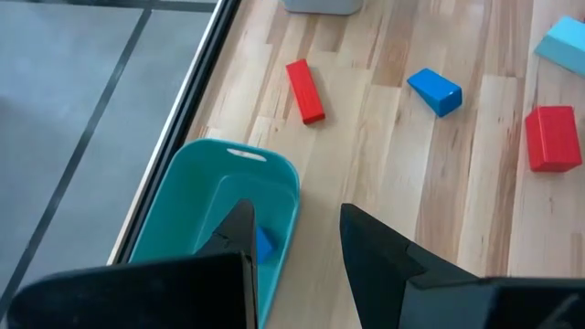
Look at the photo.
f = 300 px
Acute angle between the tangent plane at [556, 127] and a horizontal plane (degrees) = 0
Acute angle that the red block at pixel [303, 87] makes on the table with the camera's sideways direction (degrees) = 76
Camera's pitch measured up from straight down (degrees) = 24
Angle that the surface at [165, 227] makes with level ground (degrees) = 81
